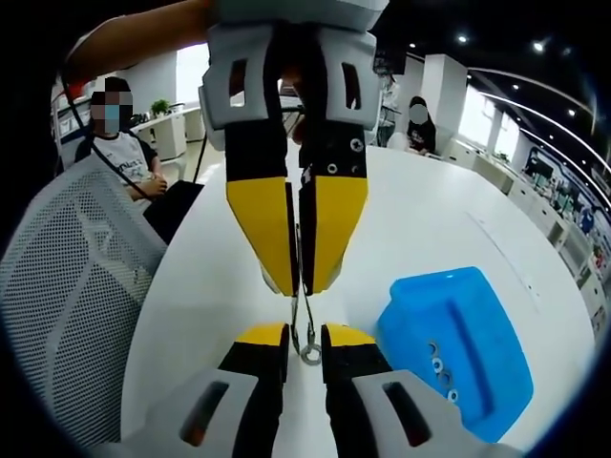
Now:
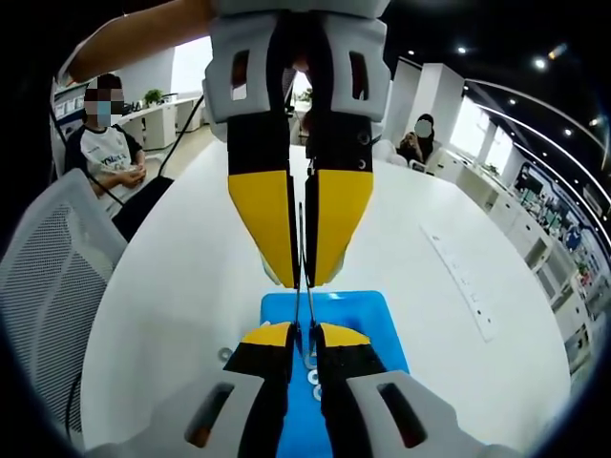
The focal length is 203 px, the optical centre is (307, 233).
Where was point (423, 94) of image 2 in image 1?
[428, 86]
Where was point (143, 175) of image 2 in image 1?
[165, 180]
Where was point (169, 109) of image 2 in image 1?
[177, 118]
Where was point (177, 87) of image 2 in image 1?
[181, 97]
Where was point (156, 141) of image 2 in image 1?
[167, 151]
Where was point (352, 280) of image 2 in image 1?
[433, 262]
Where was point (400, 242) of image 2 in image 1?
[456, 226]
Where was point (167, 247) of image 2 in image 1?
[224, 244]
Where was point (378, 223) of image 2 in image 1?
[433, 209]
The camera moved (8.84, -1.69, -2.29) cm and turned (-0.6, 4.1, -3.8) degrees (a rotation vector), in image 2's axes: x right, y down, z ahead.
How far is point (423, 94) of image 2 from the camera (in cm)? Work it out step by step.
In image 1: (428, 86)
Lens distortion: too large to triangulate
Depth ≈ 292.9 cm
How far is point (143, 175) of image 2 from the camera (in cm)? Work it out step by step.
In image 1: (165, 180)
Lens distortion: too large to triangulate
Depth ≈ 63.7 cm
